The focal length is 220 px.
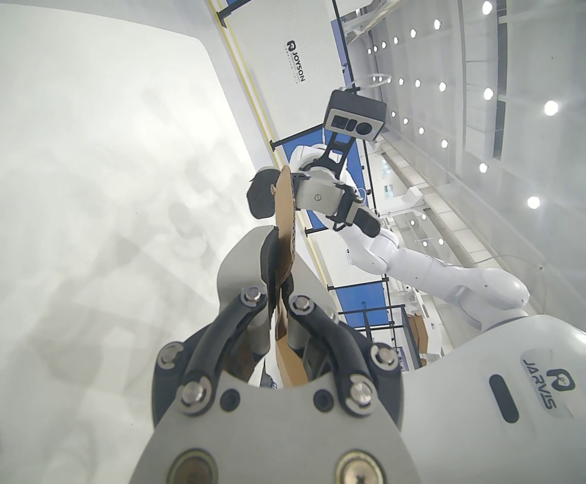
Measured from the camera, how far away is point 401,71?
518.5 centimetres

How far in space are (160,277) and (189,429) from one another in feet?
0.790

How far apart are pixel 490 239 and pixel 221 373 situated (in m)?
5.849

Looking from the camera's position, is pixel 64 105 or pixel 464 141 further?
pixel 464 141

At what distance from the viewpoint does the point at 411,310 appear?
1990mm

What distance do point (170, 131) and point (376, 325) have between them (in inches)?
131.25

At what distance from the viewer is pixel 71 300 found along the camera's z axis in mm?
170

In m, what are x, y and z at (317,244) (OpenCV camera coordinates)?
(0.648, -0.023, 3.765)

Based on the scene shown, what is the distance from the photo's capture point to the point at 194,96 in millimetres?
398

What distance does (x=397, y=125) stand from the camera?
608.7 cm

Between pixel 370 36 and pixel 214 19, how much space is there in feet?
16.903

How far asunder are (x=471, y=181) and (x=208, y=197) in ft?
18.884

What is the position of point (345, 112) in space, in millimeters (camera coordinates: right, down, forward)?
(73, -146, 237)

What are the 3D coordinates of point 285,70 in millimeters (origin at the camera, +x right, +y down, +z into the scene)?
(65, -1960, 2374)

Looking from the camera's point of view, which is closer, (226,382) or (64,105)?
(226,382)

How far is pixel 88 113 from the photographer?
20.7 centimetres

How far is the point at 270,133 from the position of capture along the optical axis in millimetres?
2818

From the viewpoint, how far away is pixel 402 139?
6.053 metres

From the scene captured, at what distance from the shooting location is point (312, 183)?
274 millimetres

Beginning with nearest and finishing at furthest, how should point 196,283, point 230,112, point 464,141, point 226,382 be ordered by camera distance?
1. point 226,382
2. point 196,283
3. point 230,112
4. point 464,141

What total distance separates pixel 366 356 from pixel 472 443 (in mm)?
428

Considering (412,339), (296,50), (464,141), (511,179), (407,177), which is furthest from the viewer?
(407,177)

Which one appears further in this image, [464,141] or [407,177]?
[407,177]
